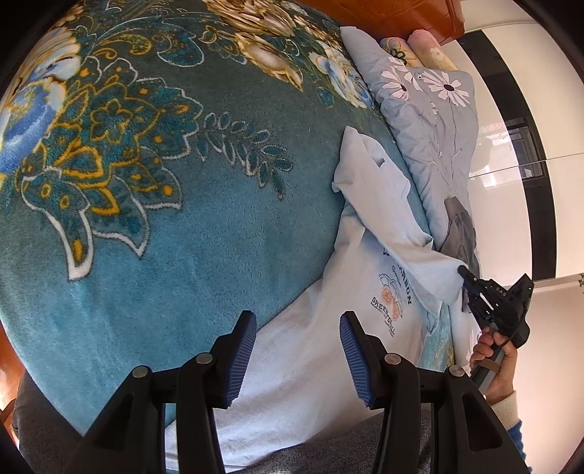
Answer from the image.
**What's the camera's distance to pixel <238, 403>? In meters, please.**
around 0.136 m

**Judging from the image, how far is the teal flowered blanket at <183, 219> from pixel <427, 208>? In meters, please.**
around 0.506 m

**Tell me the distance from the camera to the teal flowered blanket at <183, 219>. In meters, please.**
around 0.133 m

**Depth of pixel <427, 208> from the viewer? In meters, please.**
around 0.452 m

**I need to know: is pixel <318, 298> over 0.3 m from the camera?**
no

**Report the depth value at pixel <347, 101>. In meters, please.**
around 0.325 m

